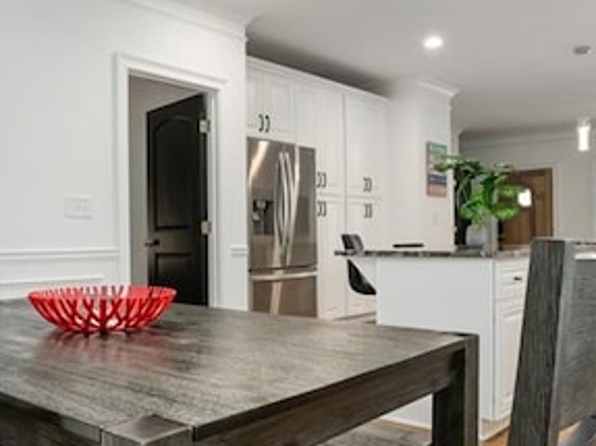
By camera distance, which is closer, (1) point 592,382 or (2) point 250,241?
(1) point 592,382

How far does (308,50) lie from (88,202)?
2758mm

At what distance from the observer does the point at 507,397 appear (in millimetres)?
2985

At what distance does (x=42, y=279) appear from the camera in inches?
124

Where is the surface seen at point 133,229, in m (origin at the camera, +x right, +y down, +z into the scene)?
(-1.44, 0.06, 5.18)

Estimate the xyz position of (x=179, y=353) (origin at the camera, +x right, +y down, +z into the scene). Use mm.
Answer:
(-219, 240, 1091)

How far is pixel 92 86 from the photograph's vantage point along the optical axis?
342 centimetres

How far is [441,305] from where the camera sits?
309 centimetres

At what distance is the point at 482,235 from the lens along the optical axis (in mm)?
3290

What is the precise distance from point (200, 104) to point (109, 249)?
1.35 meters

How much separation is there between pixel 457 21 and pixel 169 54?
7.36 ft

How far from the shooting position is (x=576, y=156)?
30.3 ft

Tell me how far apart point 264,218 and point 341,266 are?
1201 millimetres

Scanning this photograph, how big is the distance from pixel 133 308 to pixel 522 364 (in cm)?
93

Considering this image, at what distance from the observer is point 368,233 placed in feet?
20.2

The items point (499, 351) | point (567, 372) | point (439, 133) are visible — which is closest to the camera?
point (567, 372)

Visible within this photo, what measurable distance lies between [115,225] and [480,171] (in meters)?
2.03

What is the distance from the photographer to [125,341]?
1.23 metres

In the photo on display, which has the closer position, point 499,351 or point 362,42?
point 499,351

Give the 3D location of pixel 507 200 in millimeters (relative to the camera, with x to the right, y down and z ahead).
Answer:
(1043, -111, 3164)

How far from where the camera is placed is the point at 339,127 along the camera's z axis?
5.77 metres

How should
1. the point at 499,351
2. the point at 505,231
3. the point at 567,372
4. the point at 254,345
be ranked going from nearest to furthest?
the point at 567,372 < the point at 254,345 < the point at 499,351 < the point at 505,231

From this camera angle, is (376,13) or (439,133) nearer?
(376,13)
